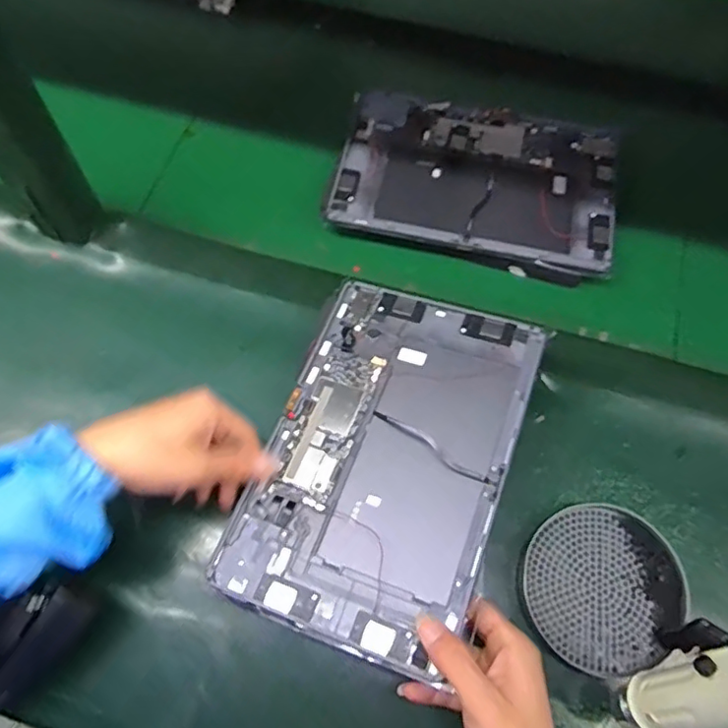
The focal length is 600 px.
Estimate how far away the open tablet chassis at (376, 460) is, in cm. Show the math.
Edges: (458, 307), (324, 644)
True span: about 26.0 cm
Span in the image = sqrt((458 - 324)^2 + (644 - 307)^2) = 363 px
Depth = focal length * true span / span in the image = 600 * 26.0 / 363 = 43.0 cm
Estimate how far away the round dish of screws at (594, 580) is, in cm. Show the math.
Edges: (604, 503), (604, 680)
True span: about 12.8 cm
Span in the image = 680 - 503 = 177 px
Depth = focal length * true span / span in the image = 600 * 12.8 / 177 = 43.4 cm
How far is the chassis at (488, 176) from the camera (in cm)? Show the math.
Edges: (338, 162), (616, 217)
True span: about 27.0 cm
Span in the image = sqrt((616 - 338)^2 + (217 - 162)^2) = 283 px
Depth = focal length * true span / span in the image = 600 * 27.0 / 283 = 57.2 cm
